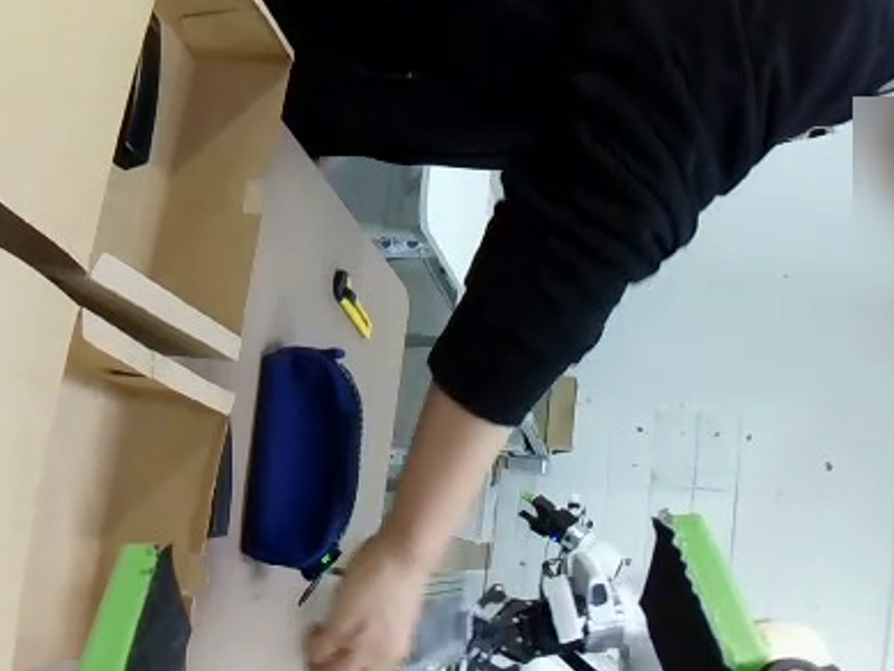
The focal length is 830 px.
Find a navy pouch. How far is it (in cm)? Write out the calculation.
Position in the image: (311, 417)
Opposite edges: (292, 566), (318, 349)
Apparent size = √((318 - 292)² + (566 - 349)²) = 219 px
Actual size ≈ 21.3 cm
Distance = focal length · actual size / apparent size = 830 · 21.3 / 219 = 80.7 cm
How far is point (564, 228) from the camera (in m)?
0.59
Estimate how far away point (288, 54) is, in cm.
61.0
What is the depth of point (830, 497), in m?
3.52
